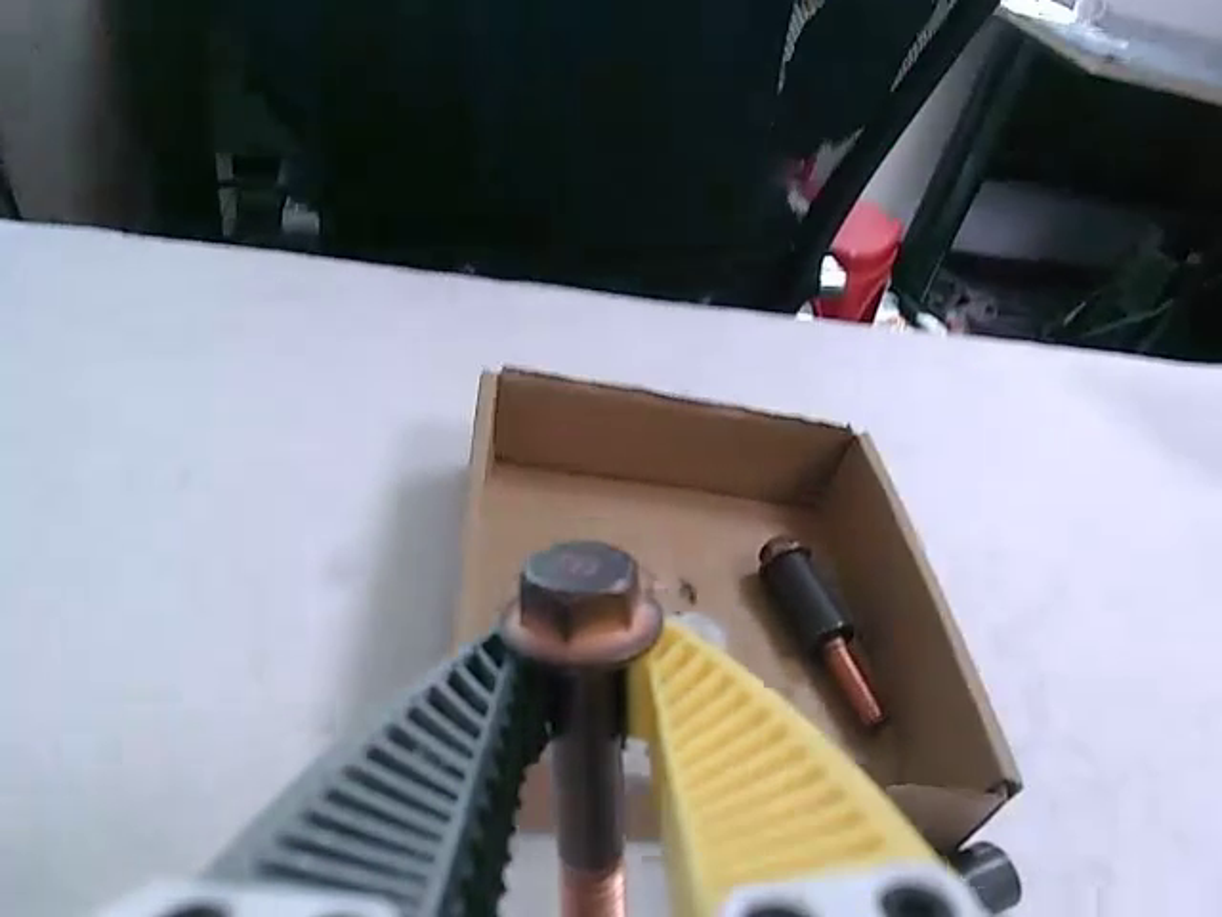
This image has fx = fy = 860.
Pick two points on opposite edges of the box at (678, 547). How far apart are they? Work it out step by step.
Physical span ≈ 16.2 cm
Opposite edges: (472, 460), (975, 673)
Apparent span = √((975 - 472)² + (673 - 460)²) = 546 px
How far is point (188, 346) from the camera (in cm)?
35.0
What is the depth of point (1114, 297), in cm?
186.5
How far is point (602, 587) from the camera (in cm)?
10.4
